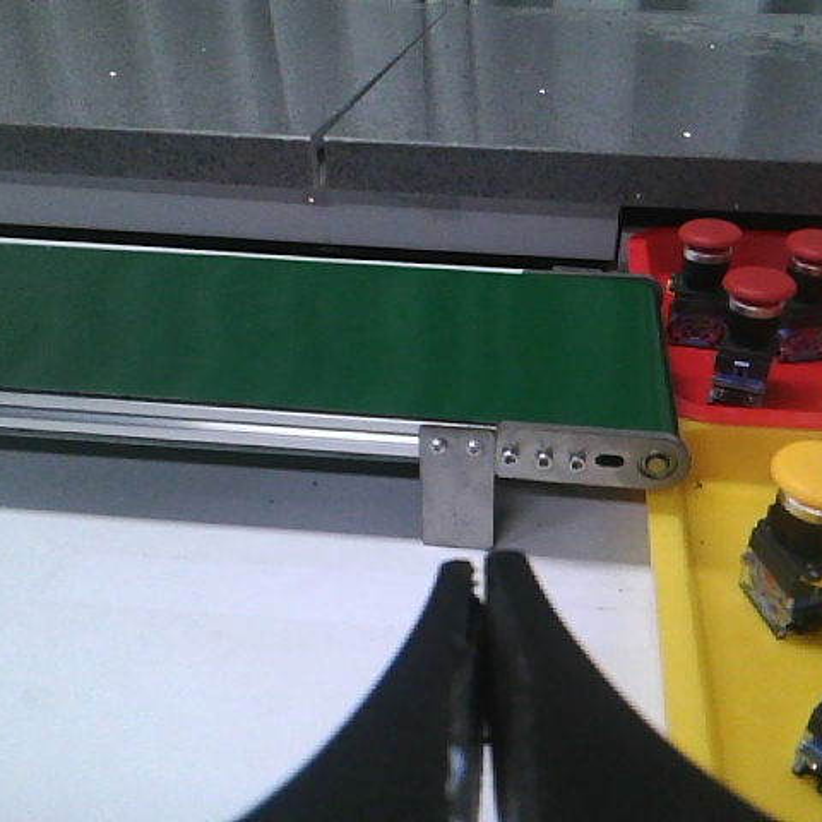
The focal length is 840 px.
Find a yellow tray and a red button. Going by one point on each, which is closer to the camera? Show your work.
Yellow tray: pixel (744, 689), depth ~ 32.5 cm
Red button: pixel (709, 235), depth ~ 50.6 cm
Comparison: 32.5 < 50.6
Answer: yellow tray
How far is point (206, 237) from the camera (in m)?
0.680
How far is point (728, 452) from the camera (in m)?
0.424
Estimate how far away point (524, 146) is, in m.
0.594
